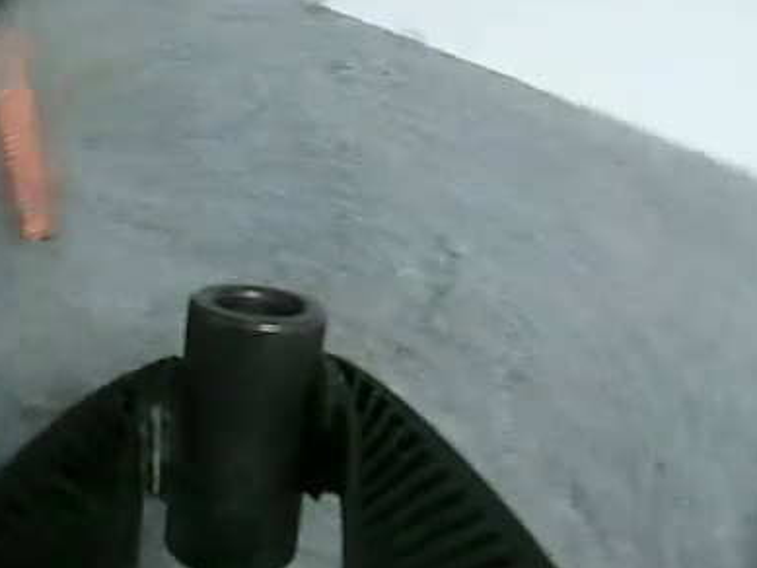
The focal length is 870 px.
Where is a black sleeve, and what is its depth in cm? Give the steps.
Pixel: (246, 407)
Edges: (158, 416), (311, 444)
Span in pixels = sqrt((311 - 158)^2 + (444 - 416)^2) = 156 px
Real span ≈ 2.2 cm
Depth = focal length * real span / span in pixels = 870 * 2.2 / 156 = 12.3 cm
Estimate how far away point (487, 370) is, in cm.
29.9
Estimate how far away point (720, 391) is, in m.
0.31
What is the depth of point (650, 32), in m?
0.44
